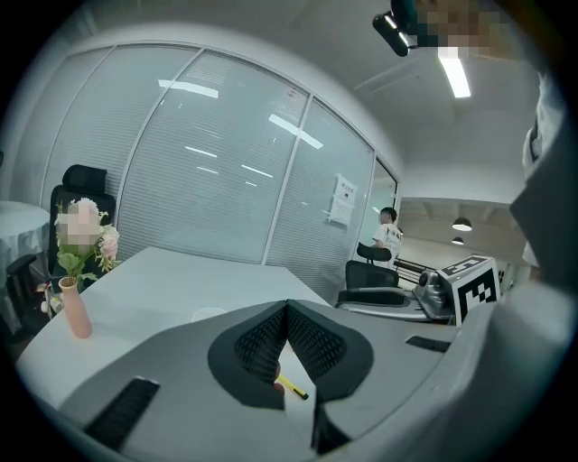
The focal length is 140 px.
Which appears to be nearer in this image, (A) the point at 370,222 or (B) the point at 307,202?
(B) the point at 307,202

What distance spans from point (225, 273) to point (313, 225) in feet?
2.71

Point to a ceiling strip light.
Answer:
(456,71)

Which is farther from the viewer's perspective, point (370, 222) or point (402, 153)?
point (402, 153)

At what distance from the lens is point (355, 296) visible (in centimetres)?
17.0

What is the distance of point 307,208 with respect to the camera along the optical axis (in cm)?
115.5

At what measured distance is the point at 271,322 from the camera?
0.275 ft

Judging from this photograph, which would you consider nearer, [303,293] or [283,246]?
[303,293]

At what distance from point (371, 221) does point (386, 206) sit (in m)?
0.53

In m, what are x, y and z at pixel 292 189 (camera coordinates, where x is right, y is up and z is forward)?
(0.020, 0.332, 1.063)

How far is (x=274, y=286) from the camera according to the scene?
0.72 m

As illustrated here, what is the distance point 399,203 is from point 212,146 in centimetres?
283.0

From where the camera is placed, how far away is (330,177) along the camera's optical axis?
1224 millimetres

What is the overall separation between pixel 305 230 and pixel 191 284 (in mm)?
918

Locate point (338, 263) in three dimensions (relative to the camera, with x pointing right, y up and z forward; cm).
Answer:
(54.5, -36.9, 145.9)

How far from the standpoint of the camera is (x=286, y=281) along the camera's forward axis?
2.696ft

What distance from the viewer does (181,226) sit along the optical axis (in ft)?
2.42

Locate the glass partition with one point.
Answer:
[207,153]

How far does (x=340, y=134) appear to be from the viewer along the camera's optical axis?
1223 millimetres
